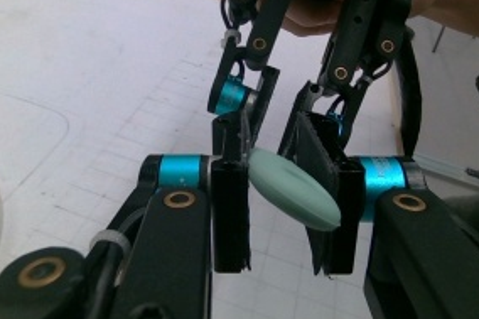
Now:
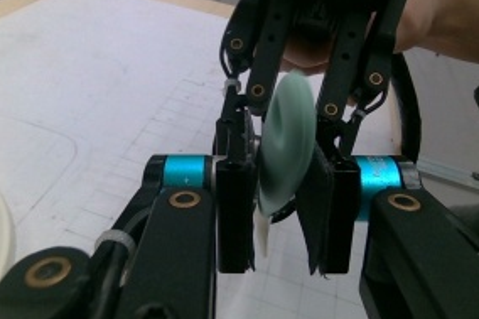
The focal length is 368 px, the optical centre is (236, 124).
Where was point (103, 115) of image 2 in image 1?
[97, 93]
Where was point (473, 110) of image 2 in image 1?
[469, 104]
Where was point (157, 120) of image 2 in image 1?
[153, 99]
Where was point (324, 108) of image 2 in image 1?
[334, 72]
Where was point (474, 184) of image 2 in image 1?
[468, 180]
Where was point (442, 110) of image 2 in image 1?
[438, 106]
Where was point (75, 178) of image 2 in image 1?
[66, 154]
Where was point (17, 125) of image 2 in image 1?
[7, 101]
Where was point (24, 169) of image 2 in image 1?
[13, 144]
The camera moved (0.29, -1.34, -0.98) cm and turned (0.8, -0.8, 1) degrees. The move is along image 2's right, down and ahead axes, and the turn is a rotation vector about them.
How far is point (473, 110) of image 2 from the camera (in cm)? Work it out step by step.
In image 1: (469, 104)
Lens distortion: small
Corrected for the turn = (469, 104) rotated by (-0.8, 0.8, -1) degrees = (476, 105)
Shift in y = 105 − 110 = -5 px, too small to triangulate
Depth ≈ 171.4 cm
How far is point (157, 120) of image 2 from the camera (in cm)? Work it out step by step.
In image 1: (153, 99)
Lens distortion: small
Corrected for the turn = (153, 99) rotated by (-0.8, 0.8, -1) degrees = (158, 106)
Shift in y = 106 − 120 = -14 px
Pixels from centre = 106 − 124 = -18 px
Depth = (focal length × move down − pixels from centre × move ahead) / shift = (368 × (-1.34) − (-18) × (-0.98)) / (-14) = (-493.12 − 17.64) / (-14) = -510.76 / (-14) = 36.5 cm
